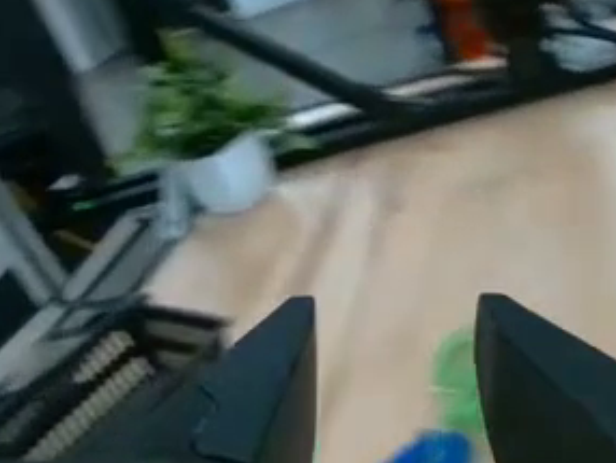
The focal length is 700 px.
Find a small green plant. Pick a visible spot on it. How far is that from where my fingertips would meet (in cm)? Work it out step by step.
Where the fingertips would meet: pixel (391, 322), depth ≈ 10.9 cm
Small green plant: pixel (199, 115), depth ≈ 65.4 cm
Ahead = object depth − fingertip depth = 65.4 − 10.9 = 54.5 cm
Right of the fingertips ≈ -12.8 cm
Down from the fingertips ≈ -10.2 cm
Distance = √(ahead² + right² + down²) = √(54.5² + (-12.8)² + (-10.2)²) = 56.9 cm
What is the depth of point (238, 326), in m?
0.508
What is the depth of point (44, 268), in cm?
281.2
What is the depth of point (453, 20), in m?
2.674
